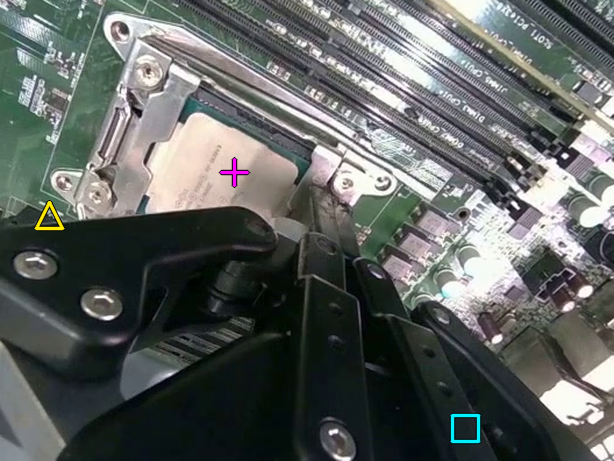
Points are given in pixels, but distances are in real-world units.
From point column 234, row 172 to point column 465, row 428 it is 103mm.
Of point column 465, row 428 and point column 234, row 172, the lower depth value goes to point column 465, row 428.
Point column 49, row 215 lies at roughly 165mm from the camera.
